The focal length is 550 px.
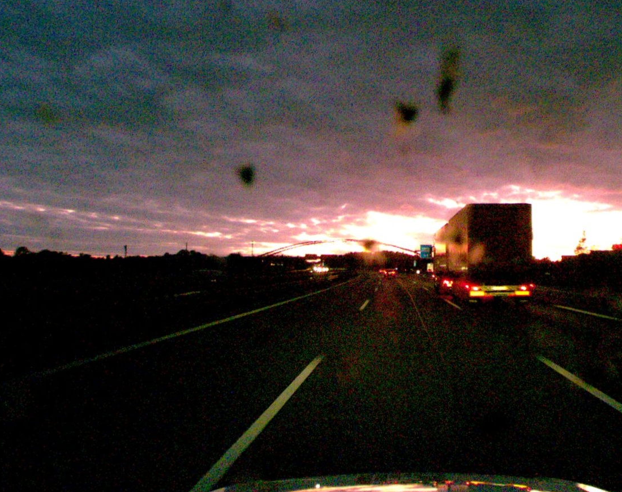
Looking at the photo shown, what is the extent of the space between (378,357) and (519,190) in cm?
1256

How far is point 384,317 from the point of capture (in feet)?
53.6

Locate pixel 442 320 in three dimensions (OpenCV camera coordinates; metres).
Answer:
(3.69, 2.05, 15.10)

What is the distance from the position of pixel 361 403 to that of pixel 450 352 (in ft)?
12.3

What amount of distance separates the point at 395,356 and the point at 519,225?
12.2 m

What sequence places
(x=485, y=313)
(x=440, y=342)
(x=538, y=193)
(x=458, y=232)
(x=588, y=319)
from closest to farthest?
(x=440, y=342)
(x=588, y=319)
(x=485, y=313)
(x=538, y=193)
(x=458, y=232)

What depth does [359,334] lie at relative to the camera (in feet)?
40.7

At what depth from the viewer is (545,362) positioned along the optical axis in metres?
7.94

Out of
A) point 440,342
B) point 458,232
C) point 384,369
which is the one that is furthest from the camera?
point 458,232

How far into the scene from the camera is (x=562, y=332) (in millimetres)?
11496

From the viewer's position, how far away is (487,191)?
63.8 feet

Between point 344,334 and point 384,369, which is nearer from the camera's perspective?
point 384,369

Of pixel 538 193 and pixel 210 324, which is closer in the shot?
pixel 210 324

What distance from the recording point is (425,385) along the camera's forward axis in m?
6.79

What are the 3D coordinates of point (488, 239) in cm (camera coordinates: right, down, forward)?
(644, -24, 1936)

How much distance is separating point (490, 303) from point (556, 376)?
14.7 metres

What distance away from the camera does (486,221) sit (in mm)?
19427

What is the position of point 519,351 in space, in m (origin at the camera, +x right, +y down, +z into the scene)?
(3.58, 1.80, 9.07)

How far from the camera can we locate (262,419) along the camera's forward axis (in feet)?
18.1

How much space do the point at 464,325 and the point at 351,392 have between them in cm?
762

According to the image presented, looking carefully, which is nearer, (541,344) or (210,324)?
(541,344)

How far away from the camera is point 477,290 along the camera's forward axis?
1955 cm

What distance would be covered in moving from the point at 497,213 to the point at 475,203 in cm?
88
